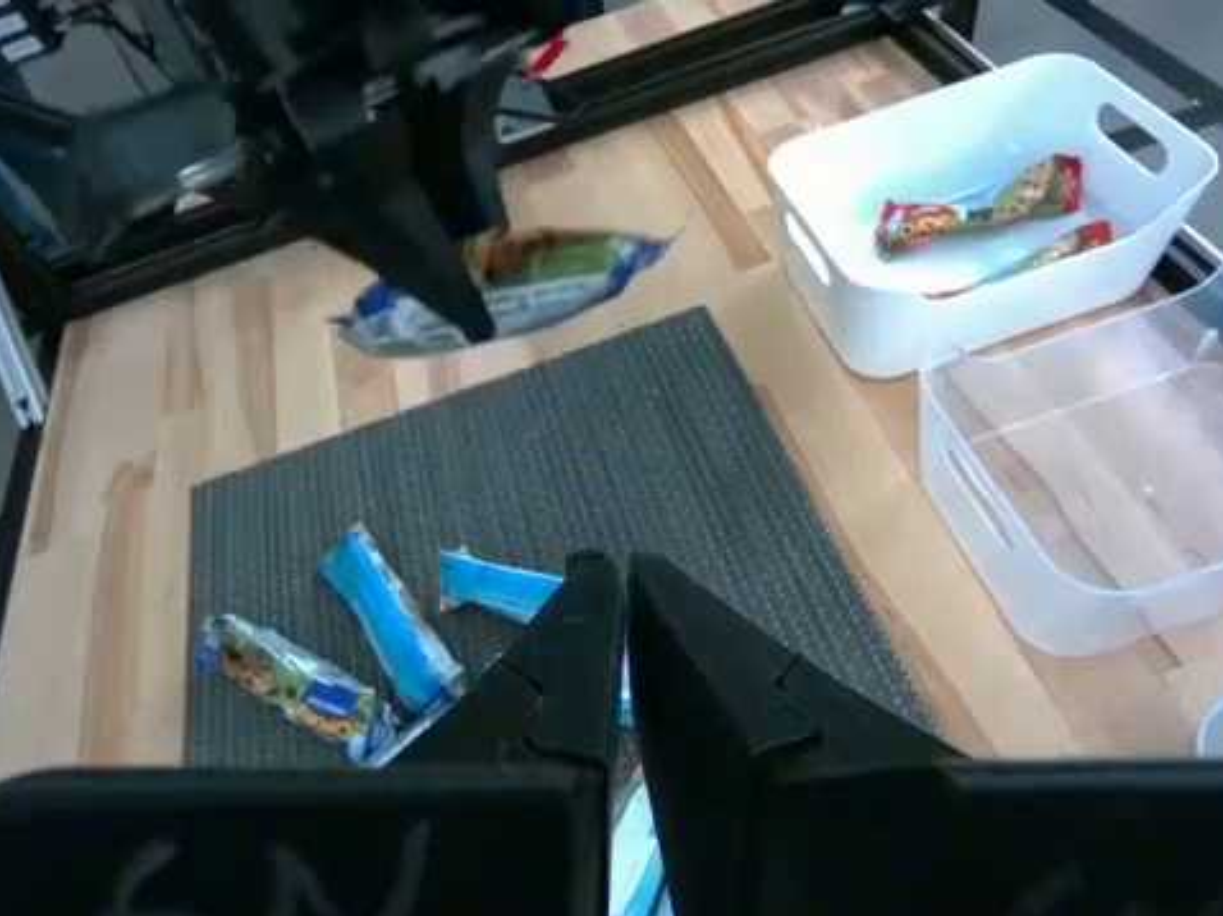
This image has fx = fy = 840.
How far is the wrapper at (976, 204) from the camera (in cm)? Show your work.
Real size ≈ 12.0 cm
Edges: (879, 228), (1081, 179)
Size in the image = √((1081 − 879)² + (228 − 179)²) = 208 px
Distance = focal length × real size ÷ size in the image = 840 × 12.0 ÷ 208 = 48.5 cm
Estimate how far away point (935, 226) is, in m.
0.498
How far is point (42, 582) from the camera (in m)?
0.529
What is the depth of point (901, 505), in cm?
42.6
